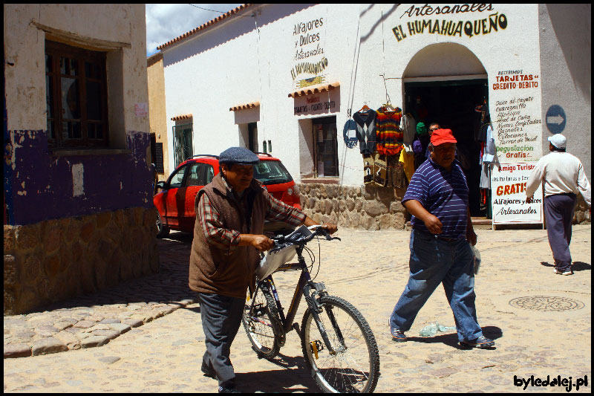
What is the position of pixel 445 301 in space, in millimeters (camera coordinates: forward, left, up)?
(6727, -1653, -1146)

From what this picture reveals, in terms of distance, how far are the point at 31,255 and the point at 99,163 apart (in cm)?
161

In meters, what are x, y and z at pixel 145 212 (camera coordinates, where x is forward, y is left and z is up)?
(8.40, 2.10, -0.21)

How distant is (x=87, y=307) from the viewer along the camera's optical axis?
6789mm

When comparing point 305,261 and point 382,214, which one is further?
point 382,214

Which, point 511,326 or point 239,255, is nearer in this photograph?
point 239,255

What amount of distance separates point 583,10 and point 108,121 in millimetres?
9570

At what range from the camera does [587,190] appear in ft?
25.5

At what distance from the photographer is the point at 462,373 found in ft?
14.8

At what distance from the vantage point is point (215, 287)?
4.21 metres

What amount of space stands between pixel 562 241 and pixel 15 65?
6.81m

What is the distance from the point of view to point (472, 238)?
5.27 metres

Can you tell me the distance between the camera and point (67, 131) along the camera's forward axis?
758cm

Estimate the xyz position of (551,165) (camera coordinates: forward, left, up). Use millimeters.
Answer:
(7887, -3312, 425)

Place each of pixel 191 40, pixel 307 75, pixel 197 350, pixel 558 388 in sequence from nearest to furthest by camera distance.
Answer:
pixel 558 388 < pixel 197 350 < pixel 307 75 < pixel 191 40

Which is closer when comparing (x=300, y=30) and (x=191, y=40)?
(x=300, y=30)

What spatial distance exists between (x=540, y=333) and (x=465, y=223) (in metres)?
1.28

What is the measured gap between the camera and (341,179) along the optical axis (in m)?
14.0

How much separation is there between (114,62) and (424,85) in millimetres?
6971

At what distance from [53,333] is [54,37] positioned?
3501 mm

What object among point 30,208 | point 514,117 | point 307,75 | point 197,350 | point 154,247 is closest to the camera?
point 197,350

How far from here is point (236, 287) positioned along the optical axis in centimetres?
425

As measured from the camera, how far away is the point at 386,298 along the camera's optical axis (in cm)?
700
